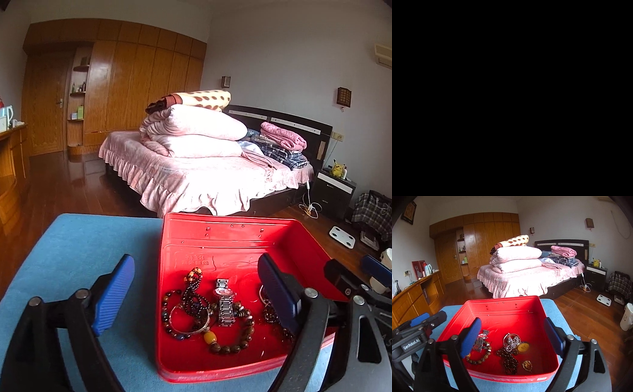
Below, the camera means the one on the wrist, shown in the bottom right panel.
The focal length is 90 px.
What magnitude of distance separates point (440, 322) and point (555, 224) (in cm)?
302.9

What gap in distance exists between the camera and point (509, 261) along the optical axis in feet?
3.471

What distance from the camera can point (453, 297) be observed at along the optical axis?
1.862 meters

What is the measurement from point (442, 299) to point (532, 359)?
7.098 ft

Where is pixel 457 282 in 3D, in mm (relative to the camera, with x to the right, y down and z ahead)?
(-2129, -477, 3077)

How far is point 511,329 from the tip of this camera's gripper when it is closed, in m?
0.143

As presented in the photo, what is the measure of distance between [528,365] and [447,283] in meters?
4.091

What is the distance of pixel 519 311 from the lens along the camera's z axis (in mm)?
310

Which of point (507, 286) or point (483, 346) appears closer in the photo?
point (483, 346)

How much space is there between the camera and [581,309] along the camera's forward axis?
3.211 feet

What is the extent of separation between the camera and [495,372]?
0.459 feet

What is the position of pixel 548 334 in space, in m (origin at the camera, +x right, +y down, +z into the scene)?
(0.038, 0.042, 0.086)

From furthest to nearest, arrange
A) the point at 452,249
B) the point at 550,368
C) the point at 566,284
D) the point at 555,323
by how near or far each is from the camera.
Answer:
the point at 452,249, the point at 566,284, the point at 555,323, the point at 550,368

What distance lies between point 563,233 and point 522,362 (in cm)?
278.9

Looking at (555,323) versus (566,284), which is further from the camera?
(566,284)

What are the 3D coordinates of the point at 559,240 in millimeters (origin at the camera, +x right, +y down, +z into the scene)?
(1297, -1505, 2001)

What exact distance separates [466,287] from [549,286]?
7.312 feet

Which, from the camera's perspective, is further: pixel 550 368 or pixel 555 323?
pixel 555 323

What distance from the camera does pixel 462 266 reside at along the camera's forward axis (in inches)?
118.43

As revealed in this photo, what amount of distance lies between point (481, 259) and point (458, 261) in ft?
3.382

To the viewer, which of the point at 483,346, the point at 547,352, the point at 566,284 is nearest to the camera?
the point at 547,352

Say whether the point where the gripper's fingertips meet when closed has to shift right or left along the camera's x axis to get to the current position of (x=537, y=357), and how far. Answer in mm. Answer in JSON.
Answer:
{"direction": "right", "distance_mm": 52}

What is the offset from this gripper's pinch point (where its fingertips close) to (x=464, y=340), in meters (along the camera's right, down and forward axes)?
(-0.043, 0.003, -0.063)

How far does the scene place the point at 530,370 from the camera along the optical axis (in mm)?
138

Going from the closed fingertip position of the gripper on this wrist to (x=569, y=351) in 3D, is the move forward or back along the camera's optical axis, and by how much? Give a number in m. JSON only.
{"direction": "back", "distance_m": 0.079}

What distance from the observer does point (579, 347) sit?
52mm

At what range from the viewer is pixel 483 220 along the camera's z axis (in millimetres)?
2448
